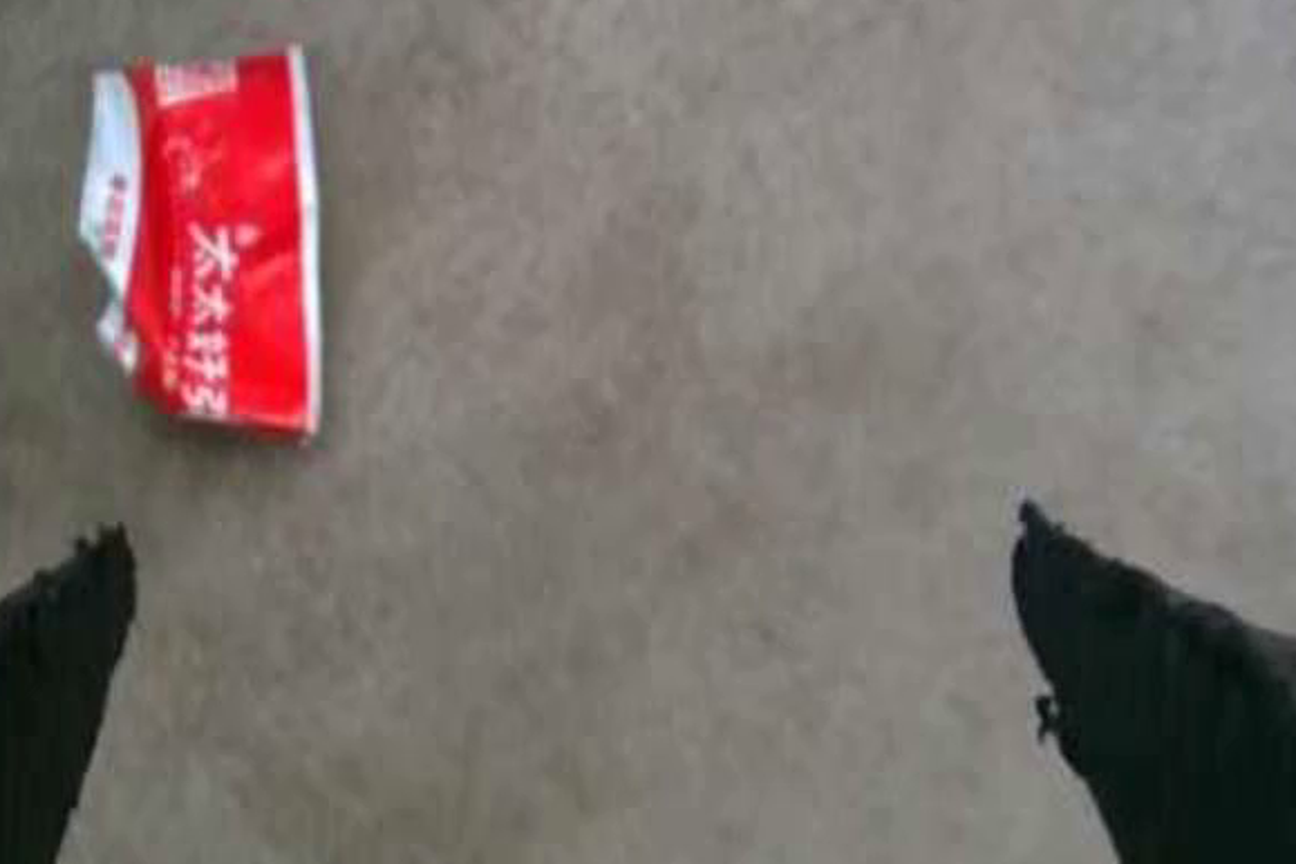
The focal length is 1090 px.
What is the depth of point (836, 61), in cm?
45.6
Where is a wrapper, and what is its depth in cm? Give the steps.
Location: (204, 242)
Edges: (86, 247), (319, 242)
Apparent size = sqrt((319 - 86)^2 + (247 - 242)^2) = 233 px
True size ≈ 9.9 cm
Distance = focal length * true size / apparent size = 1090 * 9.9 / 233 = 46.3 cm
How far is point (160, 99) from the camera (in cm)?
50.8
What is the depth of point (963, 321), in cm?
41.1
